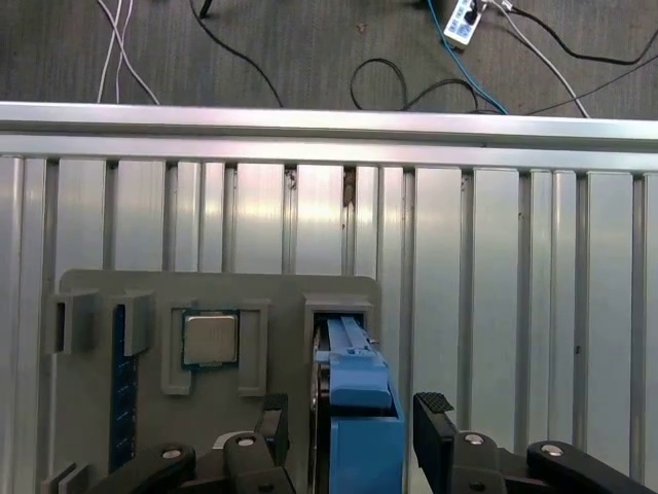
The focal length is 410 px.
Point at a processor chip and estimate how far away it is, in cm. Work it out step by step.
Location: (211, 341)
Endpoints: (184, 340), (236, 340)
Apparent span = 236 - 184 = 52 px
True span ≈ 3.2 cm
Depth = focal length * true span / apparent span = 410 * 3.2 / 52 = 25.2 cm
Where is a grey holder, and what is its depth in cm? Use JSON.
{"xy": [258, 293], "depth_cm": 26.3}
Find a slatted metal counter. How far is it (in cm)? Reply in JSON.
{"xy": [514, 310], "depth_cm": 27.6}
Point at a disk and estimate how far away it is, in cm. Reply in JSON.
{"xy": [360, 407], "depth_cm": 11.9}
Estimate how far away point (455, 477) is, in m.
0.091
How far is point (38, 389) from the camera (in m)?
0.268
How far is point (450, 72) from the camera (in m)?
1.142
